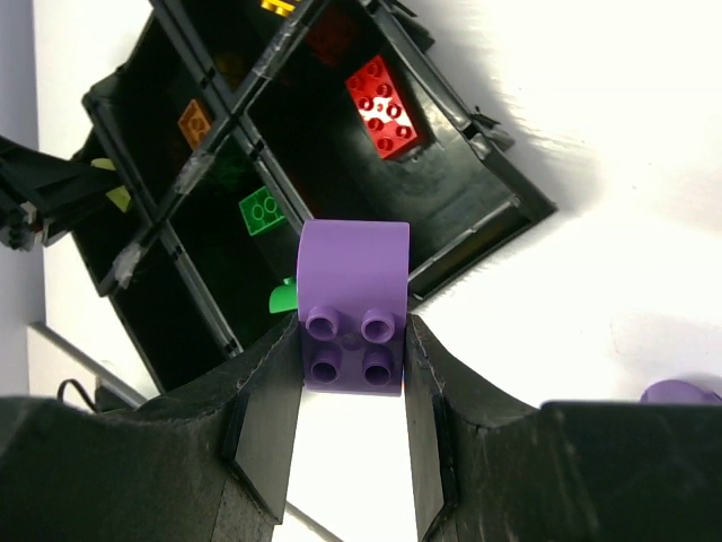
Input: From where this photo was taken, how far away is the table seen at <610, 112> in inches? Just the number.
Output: 10.1
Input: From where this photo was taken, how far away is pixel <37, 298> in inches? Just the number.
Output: 27.2
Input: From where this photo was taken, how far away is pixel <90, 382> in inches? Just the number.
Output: 24.3
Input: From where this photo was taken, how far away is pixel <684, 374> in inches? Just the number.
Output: 10.2
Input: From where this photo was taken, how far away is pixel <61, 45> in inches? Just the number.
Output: 20.6
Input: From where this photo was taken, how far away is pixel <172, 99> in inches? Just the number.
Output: 17.0
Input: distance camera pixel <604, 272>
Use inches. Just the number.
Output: 10.7
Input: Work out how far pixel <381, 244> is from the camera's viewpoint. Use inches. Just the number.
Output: 5.2
